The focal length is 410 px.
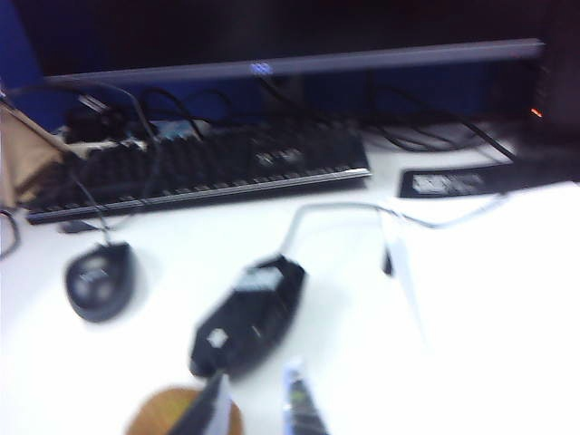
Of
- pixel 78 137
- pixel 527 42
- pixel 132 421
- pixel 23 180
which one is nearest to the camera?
pixel 132 421

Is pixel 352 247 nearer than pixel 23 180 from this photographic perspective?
Yes

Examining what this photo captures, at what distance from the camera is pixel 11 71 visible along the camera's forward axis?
70.6 centimetres

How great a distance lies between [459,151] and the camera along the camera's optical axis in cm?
56.2

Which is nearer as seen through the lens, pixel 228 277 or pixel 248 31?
pixel 228 277

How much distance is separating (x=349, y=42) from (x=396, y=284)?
276mm

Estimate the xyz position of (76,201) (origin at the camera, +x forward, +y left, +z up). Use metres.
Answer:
(0.517, 0.273, 0.018)

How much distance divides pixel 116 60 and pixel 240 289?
372 millimetres

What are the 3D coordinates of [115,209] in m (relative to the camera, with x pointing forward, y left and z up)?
(0.517, 0.225, 0.008)

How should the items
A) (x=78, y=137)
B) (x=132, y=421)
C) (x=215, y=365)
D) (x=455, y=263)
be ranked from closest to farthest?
(x=132, y=421)
(x=215, y=365)
(x=455, y=263)
(x=78, y=137)

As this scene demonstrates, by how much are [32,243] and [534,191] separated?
1.917ft

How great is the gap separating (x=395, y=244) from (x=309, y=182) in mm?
134

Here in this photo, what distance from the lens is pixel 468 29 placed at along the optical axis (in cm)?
44.0

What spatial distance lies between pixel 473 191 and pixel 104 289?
0.401 m

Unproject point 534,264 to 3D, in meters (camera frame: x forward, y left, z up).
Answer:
(0.368, -0.212, -0.043)

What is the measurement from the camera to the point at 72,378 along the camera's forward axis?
325 millimetres

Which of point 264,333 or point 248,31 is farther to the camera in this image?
point 248,31

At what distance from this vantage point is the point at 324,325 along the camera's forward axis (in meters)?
0.339

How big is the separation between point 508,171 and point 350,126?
0.663 ft

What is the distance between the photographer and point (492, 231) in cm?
41.2

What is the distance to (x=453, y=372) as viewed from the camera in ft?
0.948

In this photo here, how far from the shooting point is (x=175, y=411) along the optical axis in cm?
23.5

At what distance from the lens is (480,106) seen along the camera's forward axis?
633 millimetres
